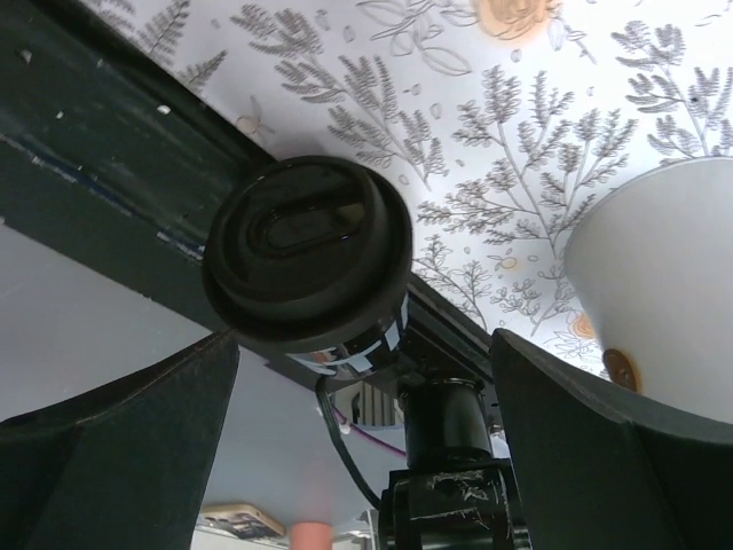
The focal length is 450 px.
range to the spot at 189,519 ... 11 centimetres
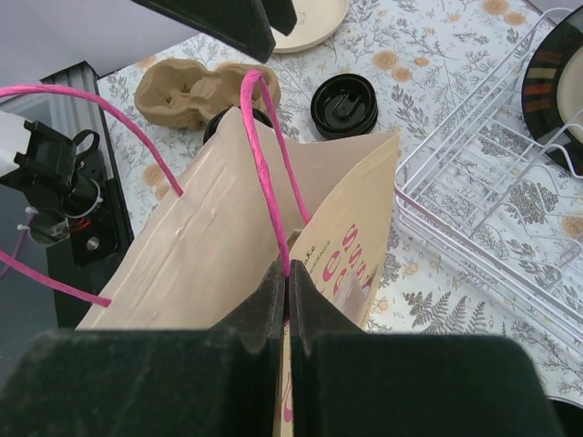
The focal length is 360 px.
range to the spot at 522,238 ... 43 centimetres
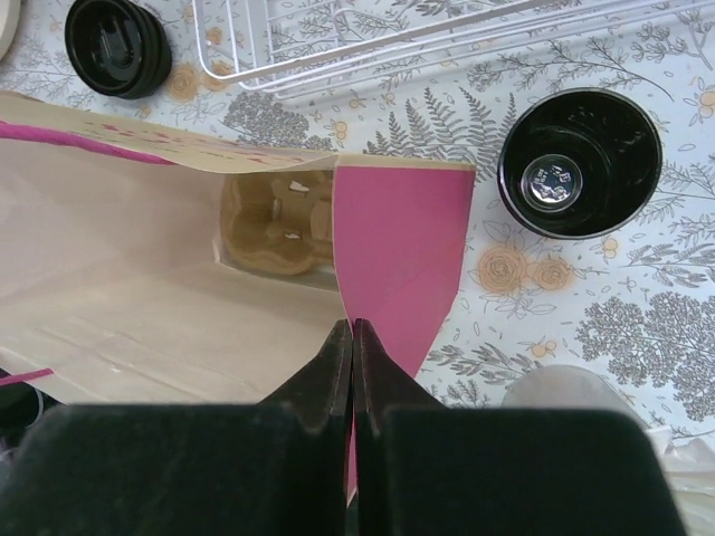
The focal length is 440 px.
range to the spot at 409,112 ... 39 centimetres
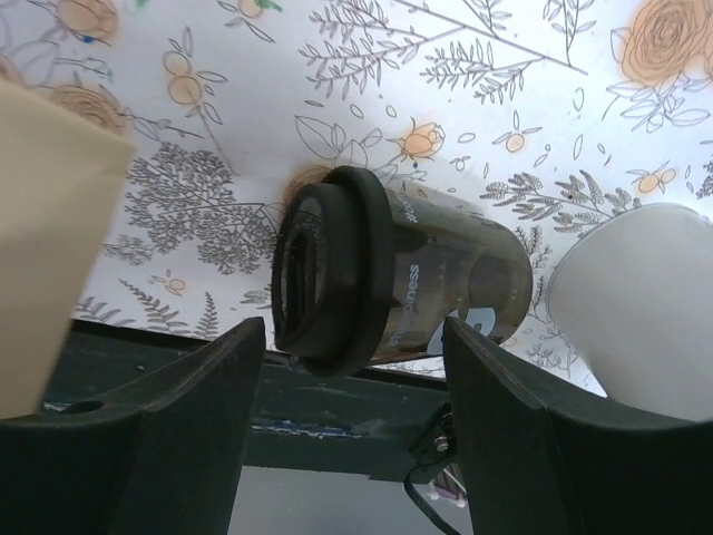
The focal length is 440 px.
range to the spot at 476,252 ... 18 centimetres
